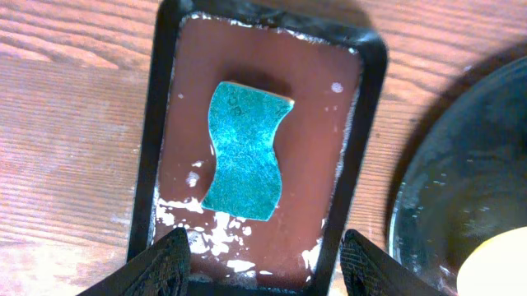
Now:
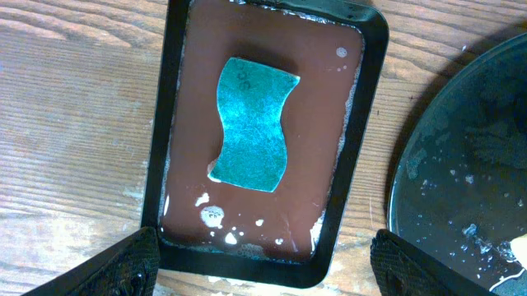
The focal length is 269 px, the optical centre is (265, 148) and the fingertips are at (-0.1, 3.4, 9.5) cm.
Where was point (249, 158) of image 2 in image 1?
[242, 187]
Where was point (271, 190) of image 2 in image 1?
[266, 218]
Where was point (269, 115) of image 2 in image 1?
[262, 141]
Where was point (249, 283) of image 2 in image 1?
out of view
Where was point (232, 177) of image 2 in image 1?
[225, 206]
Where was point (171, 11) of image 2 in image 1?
[159, 31]
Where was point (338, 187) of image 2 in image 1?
[336, 212]
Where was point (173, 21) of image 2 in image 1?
[162, 42]
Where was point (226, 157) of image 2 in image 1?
[218, 185]
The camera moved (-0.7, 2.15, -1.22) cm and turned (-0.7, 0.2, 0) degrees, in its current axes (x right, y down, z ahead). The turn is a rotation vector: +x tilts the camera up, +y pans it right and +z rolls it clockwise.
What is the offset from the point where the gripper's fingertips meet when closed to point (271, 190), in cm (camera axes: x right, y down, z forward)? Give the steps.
In image 1: (266, 218)
Lens distortion: small
With the camera's turn undone = (266, 218) rotated by (0.7, -0.2, 0) degrees = (265, 215)
Shift in y = 215 − 190 = 25 px
Pixels from centre = 215 − 148 = 67 px
Depth = (focal length × move down − pixels from centre × move ahead) ÷ shift = (269 × 2.15 − 67 × (-1.22)) ÷ 25 = (578.35 − (-81.74)) ÷ 25 = 660.09 ÷ 25 = 26.4 cm
Right of the camera = (x − centre x) × depth ÷ focal length = (271 − 265) × 26.4 ÷ 269 = 0.6 cm
Down from the camera = (y − centre y) × depth ÷ focal length = (190 − 148) × 26.4 ÷ 269 = 4.1 cm
From the fingertips = (right, down, depth) − fingertips = (0.6, 4.1, 26.4) − (-0.1, 3.4, 9.5) = (0.7, 0.7, 16.9) cm
Would the fingertips close on that exact spot? no
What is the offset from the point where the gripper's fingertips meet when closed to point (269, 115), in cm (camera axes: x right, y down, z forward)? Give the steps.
In image 1: (262, 141)
Lens distortion: small
With the camera's turn undone = (262, 141) rotated by (0.7, -0.2, 0) degrees = (261, 138)
Shift in y = 138 − 115 = 23 px
Pixels from centre = 138 − 148 = -10 px
Depth = (focal length × move down − pixels from centre × move ahead) ÷ shift = (269 × 2.15 − (-10) × (-1.22)) ÷ 23 = (578.35 − 12.2) ÷ 23 = 566.15 ÷ 23 = 24.6 cm
Right of the camera = (x − centre x) × depth ÷ focal length = (269 − 265) × 24.6 ÷ 269 = 0.4 cm
Down from the camera = (y − centre y) × depth ÷ focal length = (115 − 148) × 24.6 ÷ 269 = -3.0 cm
From the fingertips = (right, down, depth) − fingertips = (0.4, -3.0, 24.6) − (-0.1, 3.4, 9.5) = (0.5, -6.4, 15.1) cm
Would the fingertips close on that exact spot? no
